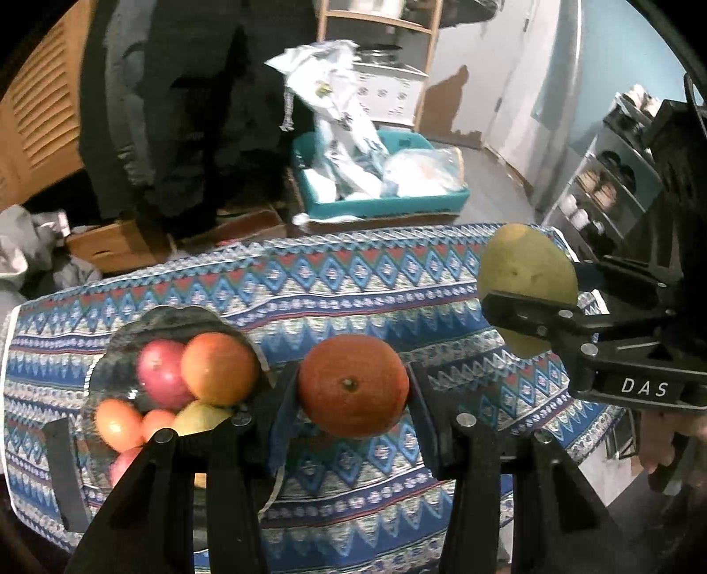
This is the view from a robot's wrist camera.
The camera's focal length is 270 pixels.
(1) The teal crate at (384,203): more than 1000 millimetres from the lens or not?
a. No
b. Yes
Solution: a.
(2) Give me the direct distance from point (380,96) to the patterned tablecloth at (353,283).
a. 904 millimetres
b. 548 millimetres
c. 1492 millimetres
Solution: b.
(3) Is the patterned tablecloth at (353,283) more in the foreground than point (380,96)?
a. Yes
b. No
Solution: a.
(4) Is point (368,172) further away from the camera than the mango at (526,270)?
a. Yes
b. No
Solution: a.
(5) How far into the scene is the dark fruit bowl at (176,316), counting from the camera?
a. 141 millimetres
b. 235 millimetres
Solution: b.
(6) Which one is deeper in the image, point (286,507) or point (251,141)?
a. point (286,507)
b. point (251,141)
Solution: b.
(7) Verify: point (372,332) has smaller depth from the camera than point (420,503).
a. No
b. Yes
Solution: a.
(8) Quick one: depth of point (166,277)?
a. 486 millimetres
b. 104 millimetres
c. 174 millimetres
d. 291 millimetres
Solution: d.
